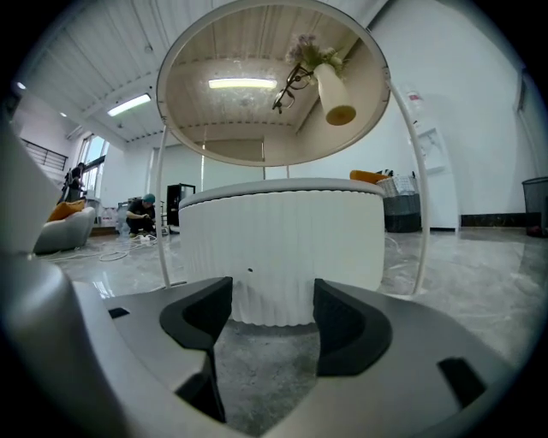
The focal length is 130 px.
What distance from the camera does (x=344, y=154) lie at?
1857mm

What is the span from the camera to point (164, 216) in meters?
2.89

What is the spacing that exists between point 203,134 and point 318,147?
0.41m

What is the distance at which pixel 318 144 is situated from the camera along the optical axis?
44.0cm

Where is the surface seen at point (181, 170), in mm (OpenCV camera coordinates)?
(-2576, -1314, 3104)

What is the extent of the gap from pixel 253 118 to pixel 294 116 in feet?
0.38

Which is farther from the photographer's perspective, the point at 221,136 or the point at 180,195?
the point at 180,195

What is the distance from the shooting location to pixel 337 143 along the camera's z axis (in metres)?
0.42

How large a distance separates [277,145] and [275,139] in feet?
0.12

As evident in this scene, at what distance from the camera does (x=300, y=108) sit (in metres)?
0.28

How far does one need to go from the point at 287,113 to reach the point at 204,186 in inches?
140.22

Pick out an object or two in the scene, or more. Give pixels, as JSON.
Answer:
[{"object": "dark bin", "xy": [402, 210]}, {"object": "white ribbed drum", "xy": [282, 244]}]

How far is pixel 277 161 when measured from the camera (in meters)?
0.57

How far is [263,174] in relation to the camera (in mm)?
3519

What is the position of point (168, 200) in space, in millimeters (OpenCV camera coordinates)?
(-2372, -370, 2449)

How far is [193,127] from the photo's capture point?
287 mm

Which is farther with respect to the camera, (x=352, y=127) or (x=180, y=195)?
(x=180, y=195)

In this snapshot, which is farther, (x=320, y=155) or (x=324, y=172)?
(x=324, y=172)
